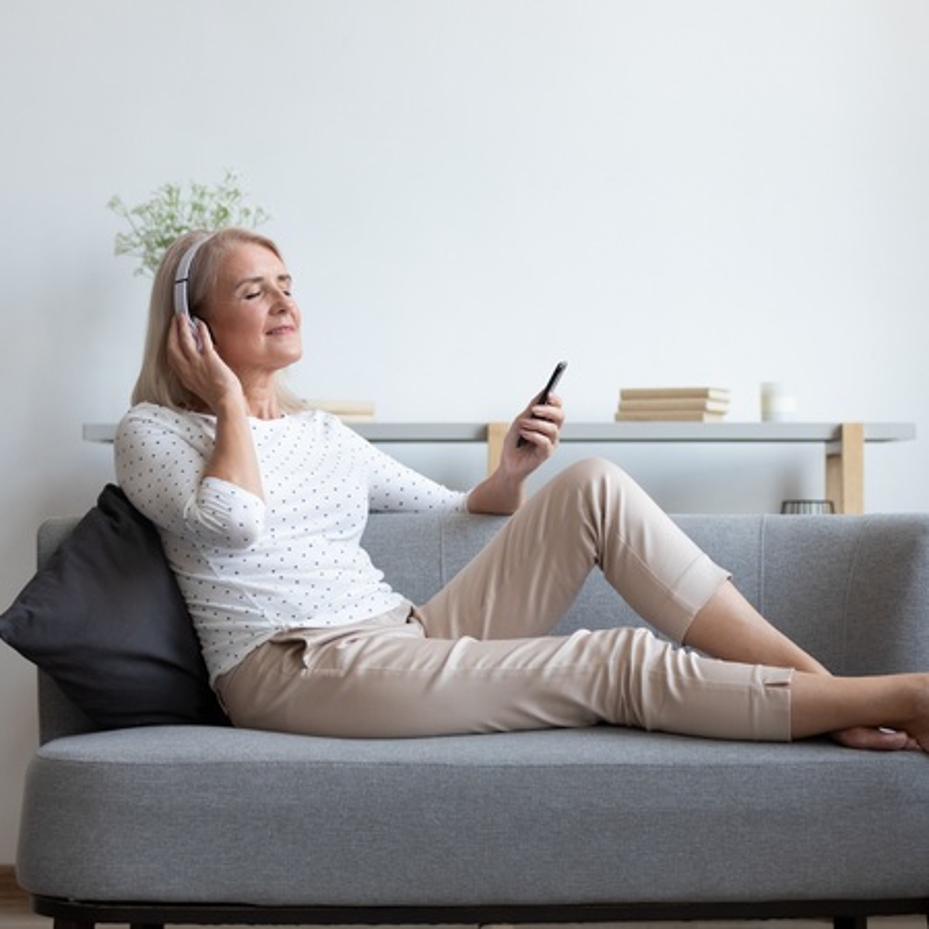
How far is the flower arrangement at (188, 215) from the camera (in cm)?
360.2
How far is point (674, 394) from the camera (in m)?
3.471
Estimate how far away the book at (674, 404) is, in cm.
347.1
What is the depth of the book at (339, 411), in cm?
350.2
